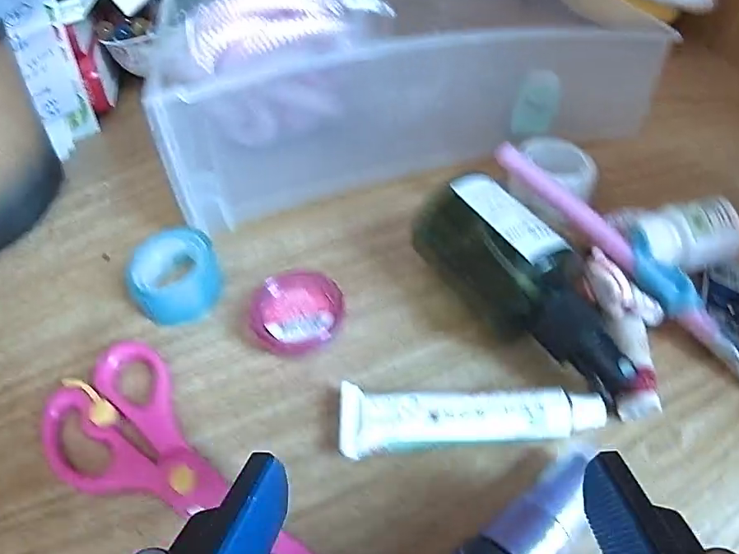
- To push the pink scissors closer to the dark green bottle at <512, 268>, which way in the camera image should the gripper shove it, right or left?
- right
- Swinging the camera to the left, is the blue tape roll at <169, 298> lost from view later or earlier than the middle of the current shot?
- later
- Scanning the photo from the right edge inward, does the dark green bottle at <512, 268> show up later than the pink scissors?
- no
